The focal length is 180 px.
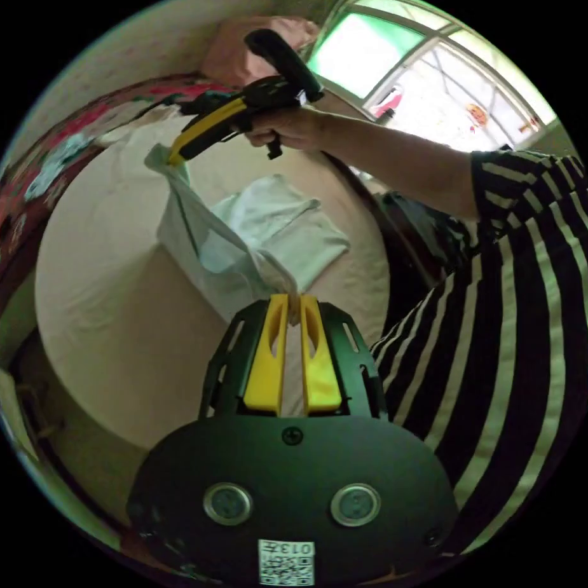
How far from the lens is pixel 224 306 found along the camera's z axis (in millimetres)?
224

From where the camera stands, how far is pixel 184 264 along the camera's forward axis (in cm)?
21.9

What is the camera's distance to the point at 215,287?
0.225 m

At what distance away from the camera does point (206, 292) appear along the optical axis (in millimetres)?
220
